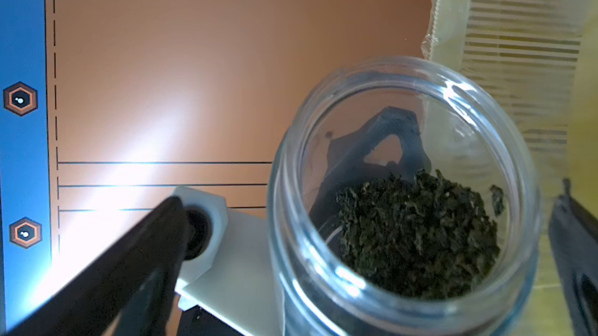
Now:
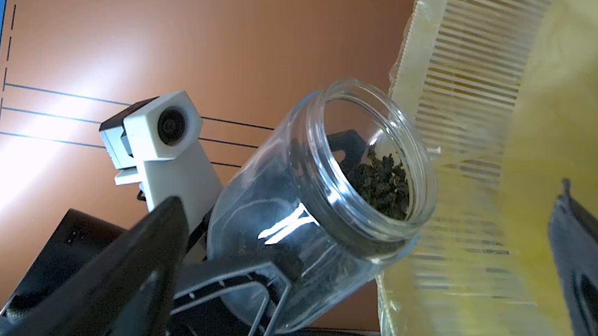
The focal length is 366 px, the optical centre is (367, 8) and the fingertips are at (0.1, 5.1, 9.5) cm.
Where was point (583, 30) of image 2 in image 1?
out of view
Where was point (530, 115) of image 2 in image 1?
out of view
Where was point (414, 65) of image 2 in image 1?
[449, 34]
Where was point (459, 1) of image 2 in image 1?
out of view
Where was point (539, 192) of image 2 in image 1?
out of view
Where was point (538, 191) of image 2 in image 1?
out of view
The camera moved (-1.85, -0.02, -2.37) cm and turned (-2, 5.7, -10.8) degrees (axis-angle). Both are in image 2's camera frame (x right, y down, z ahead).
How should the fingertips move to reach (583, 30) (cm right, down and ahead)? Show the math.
In image 1: out of view, so can't triangulate
Estimated depth ≈ 27.8 cm
Right of the camera = (x - centre x) * depth / focal length = (583 - 367) * 27.8 / 366 = 16.4 cm
Down from the camera = (y - centre y) * depth / focal length = (30 - 8) * 27.8 / 366 = 1.7 cm
From the fingertips = (right, down, depth) - fingertips = (16.4, 1.7, 27.8) - (0.1, 5.1, 9.5) = (16.3, -3.4, 18.3) cm
Between the fingers? no
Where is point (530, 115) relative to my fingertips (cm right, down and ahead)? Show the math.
In image 1: out of view, so can't triangulate
Estimated depth ≈ 29.1 cm
Right of the camera ≈ 13.0 cm
Down from the camera ≈ 8.0 cm
From the fingertips = (right, down, depth) - fingertips = (13.0, 8.0, 29.1) - (0.1, 5.1, 9.5) = (12.9, 2.9, 19.6) cm
Between the fingers? no
